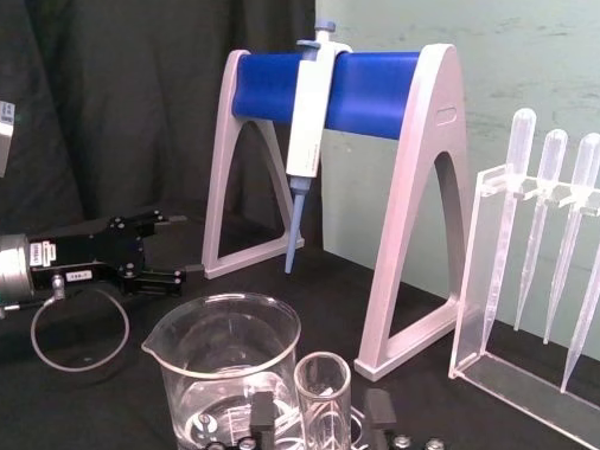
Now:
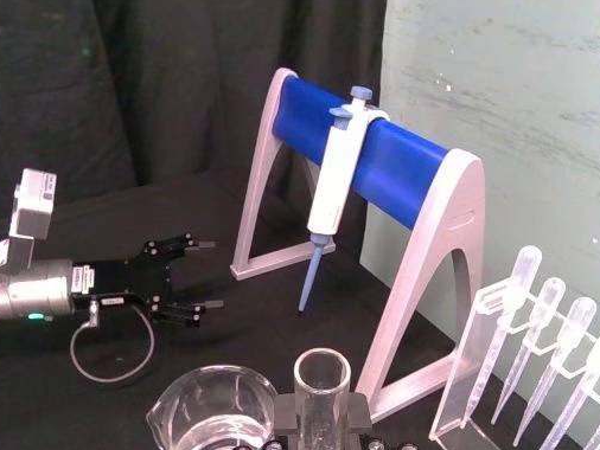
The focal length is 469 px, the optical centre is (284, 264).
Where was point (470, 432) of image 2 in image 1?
[491, 363]
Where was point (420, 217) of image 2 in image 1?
[406, 117]
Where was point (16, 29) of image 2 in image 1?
out of view
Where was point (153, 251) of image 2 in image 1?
[120, 225]
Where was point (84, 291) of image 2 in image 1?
[46, 264]
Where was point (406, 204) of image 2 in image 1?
[387, 116]
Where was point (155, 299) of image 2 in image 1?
[129, 266]
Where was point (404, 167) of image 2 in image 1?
[380, 81]
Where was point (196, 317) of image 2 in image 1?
[177, 281]
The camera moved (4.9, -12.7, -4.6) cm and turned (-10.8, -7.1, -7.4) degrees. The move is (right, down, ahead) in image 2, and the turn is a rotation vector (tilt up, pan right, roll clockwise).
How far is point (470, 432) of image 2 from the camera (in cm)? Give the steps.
In image 1: (491, 363)
Lens distortion: small
With the camera's turn undone = (491, 363) rotated by (10.8, 7.1, 7.4) degrees = (548, 307)
Shift in y = 307 - 432 = -125 px
Pixels from centre = 307 - 264 = 43 px
Depth = (focal length * move down - pixels from centre * move ahead) / shift = (469 * (-12.7) - 43 * (-4.6)) / (-125) = (-5956.3 - (-197.8)) / (-125) = -5758.5 / (-125) = 46.1 cm
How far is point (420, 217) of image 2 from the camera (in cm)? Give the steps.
In image 1: (406, 117)
Lens distortion: small
With the camera's turn undone = (406, 117) rotated by (10.8, 7.1, 7.4) degrees = (510, 27)
Shift in y = 27 - 217 = -190 px
Pixels from centre = 27 - 264 = -237 px
Depth = (focal length * move down - pixels from centre * move ahead) / shift = (469 * (-12.7) - (-237) * (-4.6)) / (-190) = (-5956.3 - 1090.2) / (-190) = -7046.5 / (-190) = 37.1 cm
